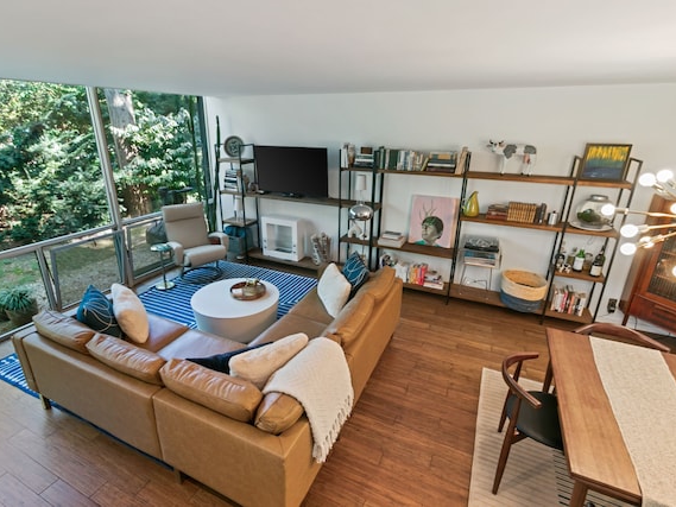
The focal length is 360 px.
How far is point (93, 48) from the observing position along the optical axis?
177cm

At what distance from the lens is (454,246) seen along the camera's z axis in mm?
4235

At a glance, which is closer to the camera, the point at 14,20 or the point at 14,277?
the point at 14,20

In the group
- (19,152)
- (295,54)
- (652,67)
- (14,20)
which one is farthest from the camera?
(19,152)

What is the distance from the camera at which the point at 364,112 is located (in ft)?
14.3

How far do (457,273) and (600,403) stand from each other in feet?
8.86

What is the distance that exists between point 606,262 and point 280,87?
3.90 metres

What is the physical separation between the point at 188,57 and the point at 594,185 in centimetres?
358

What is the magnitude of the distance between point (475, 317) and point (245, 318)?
2.59 meters

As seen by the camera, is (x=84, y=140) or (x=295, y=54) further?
(x=84, y=140)

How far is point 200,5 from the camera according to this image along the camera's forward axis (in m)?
1.10

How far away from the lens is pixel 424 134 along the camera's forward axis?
415cm

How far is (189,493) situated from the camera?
208 cm

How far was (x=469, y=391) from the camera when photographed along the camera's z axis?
9.77 ft

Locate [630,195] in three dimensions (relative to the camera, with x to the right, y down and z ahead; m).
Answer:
(2.79, -0.56, 3.48)

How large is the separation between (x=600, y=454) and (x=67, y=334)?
2944 millimetres

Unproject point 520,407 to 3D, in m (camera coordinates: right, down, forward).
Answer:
(1.10, 0.93, 2.17)

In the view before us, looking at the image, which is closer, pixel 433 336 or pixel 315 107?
pixel 433 336

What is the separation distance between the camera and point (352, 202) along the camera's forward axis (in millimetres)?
4672

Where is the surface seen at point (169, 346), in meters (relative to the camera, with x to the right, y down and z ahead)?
(-1.32, 0.72, 2.72)

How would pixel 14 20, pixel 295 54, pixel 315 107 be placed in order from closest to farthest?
pixel 14 20 < pixel 295 54 < pixel 315 107

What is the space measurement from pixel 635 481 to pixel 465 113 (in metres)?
3.46

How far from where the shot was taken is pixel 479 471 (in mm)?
2289
